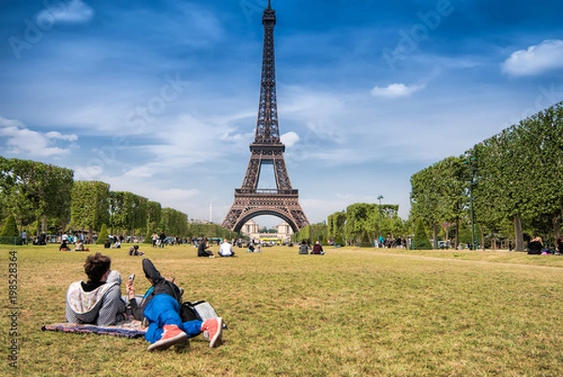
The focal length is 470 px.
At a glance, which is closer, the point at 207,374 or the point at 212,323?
the point at 207,374

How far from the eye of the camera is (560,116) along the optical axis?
2673cm

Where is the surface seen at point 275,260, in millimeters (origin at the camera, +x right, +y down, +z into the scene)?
(-309, 3637, 23609)

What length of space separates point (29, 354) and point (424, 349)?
165 inches

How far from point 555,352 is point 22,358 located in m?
5.48

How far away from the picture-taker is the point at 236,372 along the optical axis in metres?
4.33

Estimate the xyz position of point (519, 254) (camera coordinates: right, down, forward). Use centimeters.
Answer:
(1250, 348, 2448)

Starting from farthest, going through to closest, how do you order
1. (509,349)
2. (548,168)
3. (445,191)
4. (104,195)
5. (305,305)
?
(104,195) → (445,191) → (548,168) → (305,305) → (509,349)

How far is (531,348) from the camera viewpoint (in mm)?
5055

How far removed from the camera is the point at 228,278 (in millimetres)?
12578

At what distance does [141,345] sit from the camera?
5.27 metres

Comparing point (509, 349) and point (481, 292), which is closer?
point (509, 349)

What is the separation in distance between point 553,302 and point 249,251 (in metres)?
31.9

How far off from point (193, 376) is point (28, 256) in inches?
873

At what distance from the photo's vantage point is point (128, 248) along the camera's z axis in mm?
41594

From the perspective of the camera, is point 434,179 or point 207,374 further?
point 434,179

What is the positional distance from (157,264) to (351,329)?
548 inches

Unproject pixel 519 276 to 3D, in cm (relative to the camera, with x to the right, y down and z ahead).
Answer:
(700, 258, 1372)

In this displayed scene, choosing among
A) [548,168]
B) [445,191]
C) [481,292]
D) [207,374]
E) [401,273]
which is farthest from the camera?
[445,191]

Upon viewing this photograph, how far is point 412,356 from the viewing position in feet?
15.8

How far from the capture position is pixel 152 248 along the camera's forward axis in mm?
41188

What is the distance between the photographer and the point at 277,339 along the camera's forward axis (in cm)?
559

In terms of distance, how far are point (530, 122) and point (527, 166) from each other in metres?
2.92
